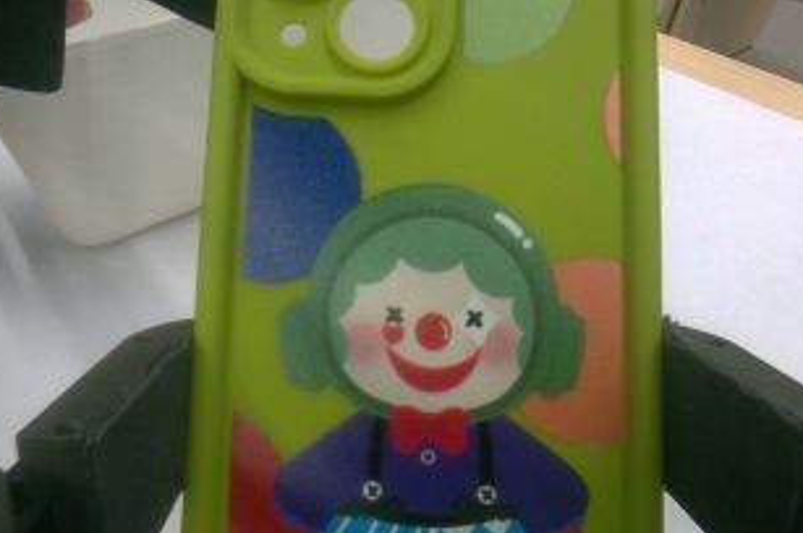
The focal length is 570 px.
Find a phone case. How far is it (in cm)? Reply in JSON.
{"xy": [425, 448], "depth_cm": 8.3}
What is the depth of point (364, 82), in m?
0.083
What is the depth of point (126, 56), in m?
0.220
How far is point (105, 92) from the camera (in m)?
0.224
